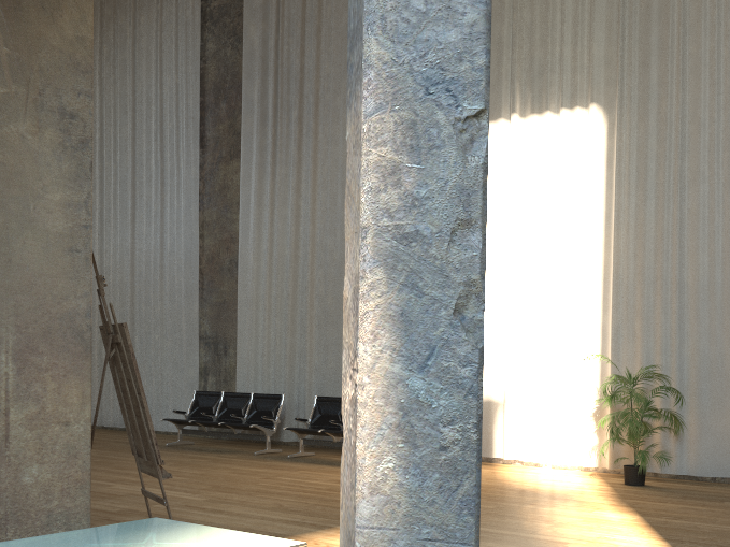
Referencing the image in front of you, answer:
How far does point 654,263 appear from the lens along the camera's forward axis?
11157 mm

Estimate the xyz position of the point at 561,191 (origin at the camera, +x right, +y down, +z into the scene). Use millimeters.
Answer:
(2406, -978, 11900)

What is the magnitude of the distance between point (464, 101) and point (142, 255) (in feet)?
47.7

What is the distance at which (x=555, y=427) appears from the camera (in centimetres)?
1161

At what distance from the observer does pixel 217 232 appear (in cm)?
1557

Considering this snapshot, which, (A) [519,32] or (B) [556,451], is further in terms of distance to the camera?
(A) [519,32]

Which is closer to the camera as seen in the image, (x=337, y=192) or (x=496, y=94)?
(x=496, y=94)

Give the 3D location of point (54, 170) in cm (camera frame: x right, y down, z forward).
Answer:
(-184, -60, 567)

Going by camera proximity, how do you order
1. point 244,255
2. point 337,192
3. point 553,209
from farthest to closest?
point 244,255 → point 337,192 → point 553,209

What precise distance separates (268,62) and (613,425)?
793cm

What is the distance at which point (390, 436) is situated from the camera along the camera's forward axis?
7.72ft

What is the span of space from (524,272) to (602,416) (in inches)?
81.9

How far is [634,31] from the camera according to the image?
456 inches

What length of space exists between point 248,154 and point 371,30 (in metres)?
12.8

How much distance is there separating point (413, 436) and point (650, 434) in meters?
8.55

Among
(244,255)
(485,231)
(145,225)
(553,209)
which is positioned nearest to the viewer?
(485,231)

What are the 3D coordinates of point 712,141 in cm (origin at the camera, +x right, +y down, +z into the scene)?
(386, -144, 1093)

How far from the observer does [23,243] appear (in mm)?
5462

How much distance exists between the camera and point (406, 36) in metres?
2.45

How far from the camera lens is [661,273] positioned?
11050 mm

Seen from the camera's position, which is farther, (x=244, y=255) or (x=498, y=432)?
(x=244, y=255)

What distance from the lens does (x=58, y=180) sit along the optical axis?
569 centimetres

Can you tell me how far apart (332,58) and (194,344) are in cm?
502
